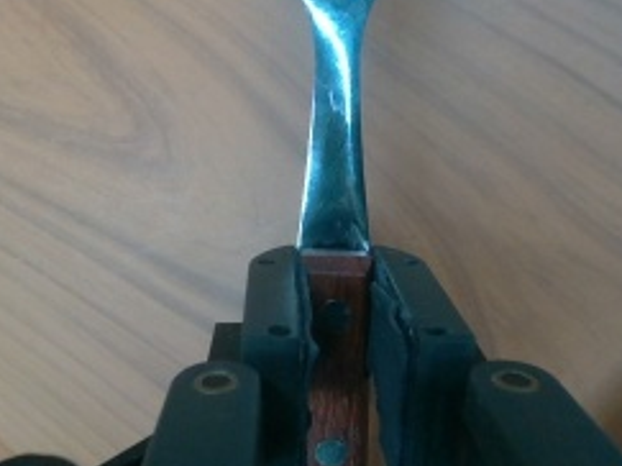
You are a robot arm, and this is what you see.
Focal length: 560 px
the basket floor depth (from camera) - not visible
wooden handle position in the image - x=334, y=375
